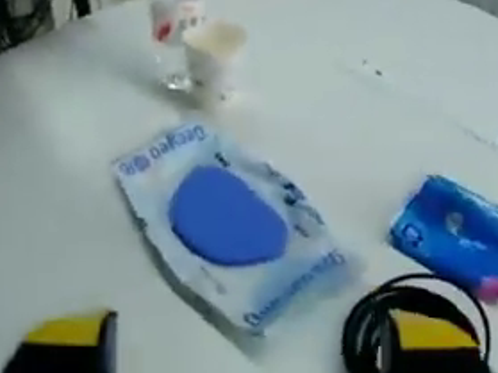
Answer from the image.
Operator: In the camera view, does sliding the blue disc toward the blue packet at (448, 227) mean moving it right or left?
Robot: right
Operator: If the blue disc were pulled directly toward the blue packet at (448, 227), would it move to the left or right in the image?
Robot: right
